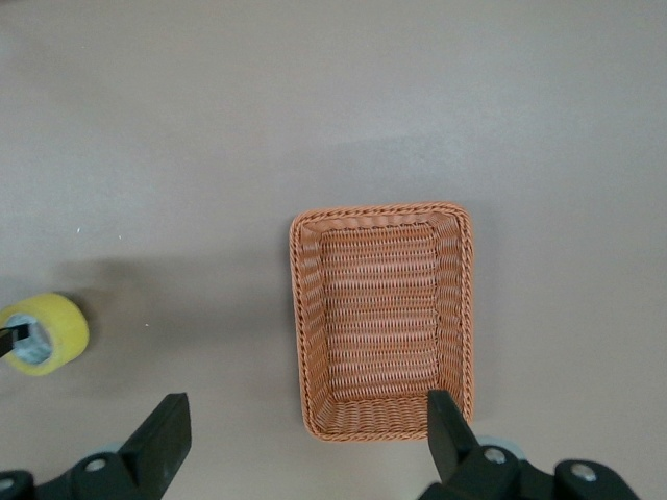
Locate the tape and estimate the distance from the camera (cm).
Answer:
(47, 331), 56.0 cm

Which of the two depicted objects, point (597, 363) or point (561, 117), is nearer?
point (561, 117)

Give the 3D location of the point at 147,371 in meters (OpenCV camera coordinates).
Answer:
(-0.310, 0.197, 0.659)

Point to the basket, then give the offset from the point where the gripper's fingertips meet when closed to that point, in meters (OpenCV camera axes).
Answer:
(381, 207), offset (0.074, -0.120, 0.395)

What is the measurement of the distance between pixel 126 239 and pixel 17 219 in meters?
0.181

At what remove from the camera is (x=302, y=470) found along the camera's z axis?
669mm

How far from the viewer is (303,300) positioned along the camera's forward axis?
0.576 m

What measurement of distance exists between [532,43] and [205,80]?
1.514ft

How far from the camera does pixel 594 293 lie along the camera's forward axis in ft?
1.953

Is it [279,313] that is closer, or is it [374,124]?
[374,124]

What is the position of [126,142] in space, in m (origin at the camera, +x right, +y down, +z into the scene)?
(-0.316, -0.165, 0.604)

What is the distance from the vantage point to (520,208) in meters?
0.584

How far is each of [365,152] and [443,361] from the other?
1.099ft

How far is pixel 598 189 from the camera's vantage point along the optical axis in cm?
57.3

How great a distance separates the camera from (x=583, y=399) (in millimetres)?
621

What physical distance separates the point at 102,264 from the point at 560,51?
0.745 metres

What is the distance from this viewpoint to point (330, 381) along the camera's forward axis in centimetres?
63.6

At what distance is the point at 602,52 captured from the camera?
545 mm
